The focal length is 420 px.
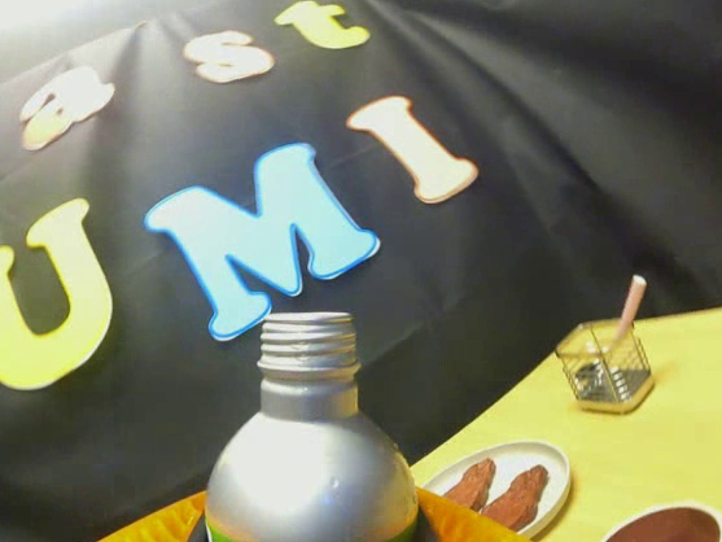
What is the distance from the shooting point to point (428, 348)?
2.280ft

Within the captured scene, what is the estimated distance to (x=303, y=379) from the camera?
4.19 inches

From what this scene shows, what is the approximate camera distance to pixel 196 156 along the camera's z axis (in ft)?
2.394

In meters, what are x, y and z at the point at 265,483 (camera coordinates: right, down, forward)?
(-0.023, 0.061, 0.093)

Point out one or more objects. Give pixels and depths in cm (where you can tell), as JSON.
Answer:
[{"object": "white oval plate", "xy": [550, 462], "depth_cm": 37.1}, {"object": "bottle", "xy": [311, 528], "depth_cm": 8.4}, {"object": "small wire basket", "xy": [607, 368]}]

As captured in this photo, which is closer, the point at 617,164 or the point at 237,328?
the point at 237,328

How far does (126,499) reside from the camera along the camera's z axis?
1.574 ft

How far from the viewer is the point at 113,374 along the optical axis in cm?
54.9

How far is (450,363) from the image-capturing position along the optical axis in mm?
695

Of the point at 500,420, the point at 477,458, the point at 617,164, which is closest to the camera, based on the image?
the point at 477,458

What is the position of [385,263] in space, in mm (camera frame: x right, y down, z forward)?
(43, -15, 734)

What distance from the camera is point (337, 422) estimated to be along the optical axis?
0.108m

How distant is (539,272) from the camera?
2.705ft

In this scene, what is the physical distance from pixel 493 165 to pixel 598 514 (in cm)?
82.0

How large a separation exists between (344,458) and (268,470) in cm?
2.0

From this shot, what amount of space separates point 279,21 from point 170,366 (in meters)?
1.039

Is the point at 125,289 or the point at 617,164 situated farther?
the point at 617,164

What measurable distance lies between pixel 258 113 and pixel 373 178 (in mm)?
284
